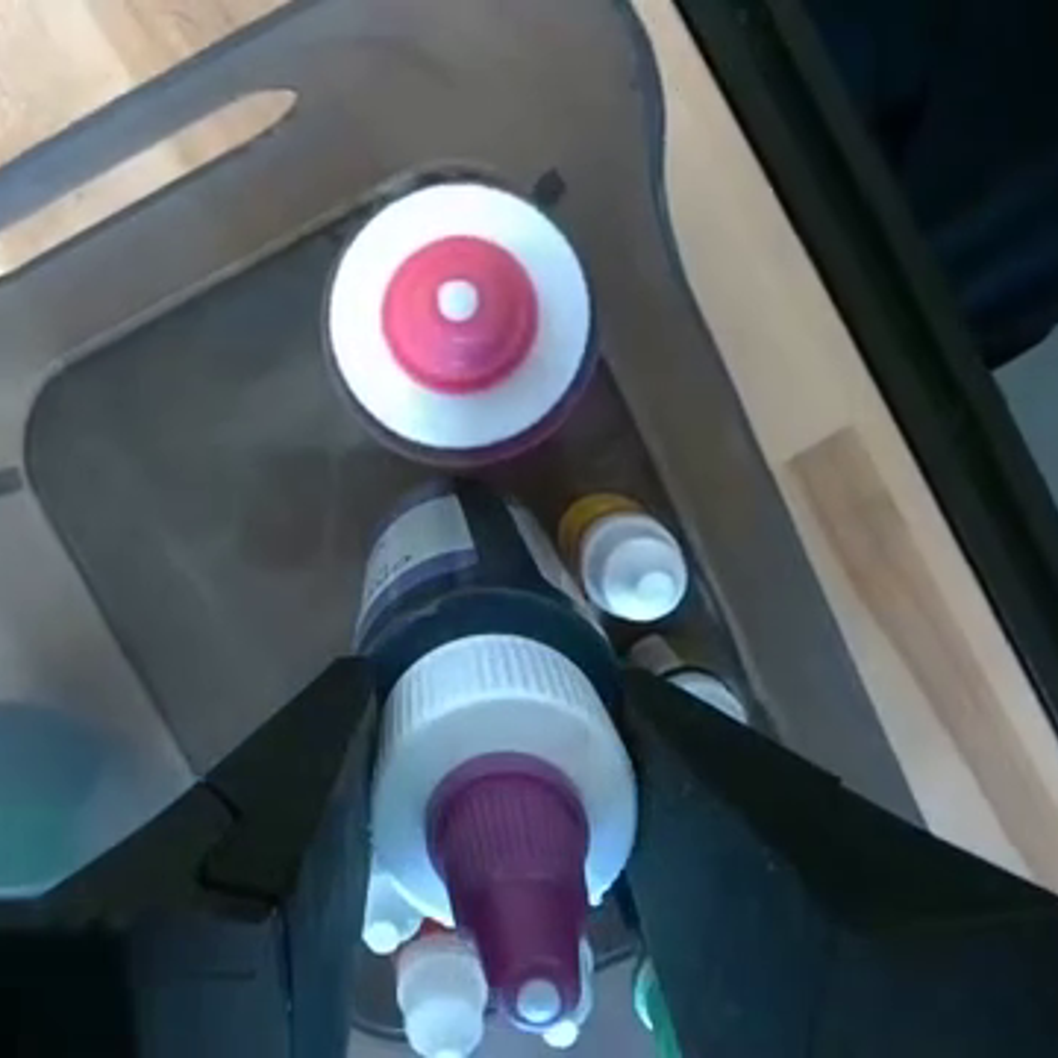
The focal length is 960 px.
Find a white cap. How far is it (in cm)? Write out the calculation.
Position in the image: (636, 574)
Edges: (619, 512), (646, 620)
Span in the image = sqrt((646 - 619)^2 + (620 - 512)^2) = 111 px
Real span ≈ 2.0 cm
Distance = focal length * real span / span in the image = 960 * 2.0 / 111 = 17.3 cm
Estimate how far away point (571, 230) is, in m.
0.192
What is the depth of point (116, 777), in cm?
21.4
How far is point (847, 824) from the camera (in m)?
0.068
